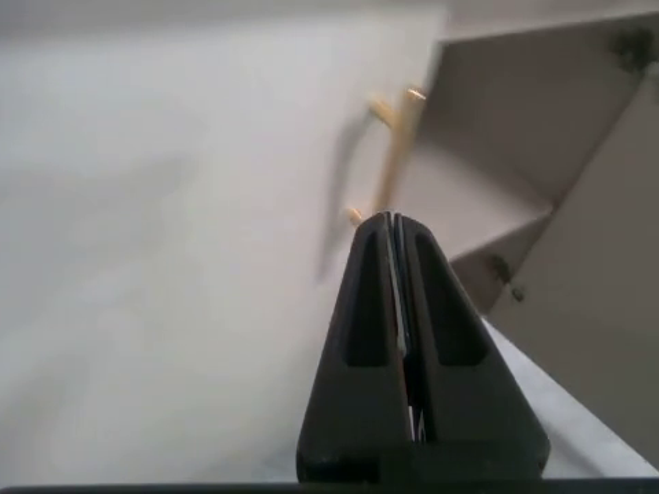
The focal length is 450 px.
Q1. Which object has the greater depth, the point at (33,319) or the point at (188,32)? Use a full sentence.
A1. Seen from the camera, of the point at (33,319) and the point at (188,32) the further one is the point at (33,319).

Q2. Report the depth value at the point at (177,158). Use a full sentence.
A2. Along the camera's viewing axis, the point at (177,158) is 24.8 cm out.

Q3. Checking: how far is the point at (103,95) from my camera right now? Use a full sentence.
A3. From where the picture was taken, the point at (103,95) is about 20.6 cm away.

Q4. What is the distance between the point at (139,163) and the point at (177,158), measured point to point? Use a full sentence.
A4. A string stretched from the point at (139,163) to the point at (177,158) would measure 2.0 cm.

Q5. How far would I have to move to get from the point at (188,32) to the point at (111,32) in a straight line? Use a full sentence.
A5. The real-world distance between the point at (188,32) and the point at (111,32) is approximately 3.1 cm.

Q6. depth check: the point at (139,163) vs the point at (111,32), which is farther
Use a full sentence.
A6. Between the point at (139,163) and the point at (111,32), the one lying at greater depth is the point at (139,163).

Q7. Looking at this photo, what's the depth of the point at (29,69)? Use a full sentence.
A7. The distance between the lens and the point at (29,69) is 18.6 cm.

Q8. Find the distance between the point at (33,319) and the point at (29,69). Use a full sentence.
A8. Taking depth into account, the point at (33,319) and the point at (29,69) are 15.3 cm apart.

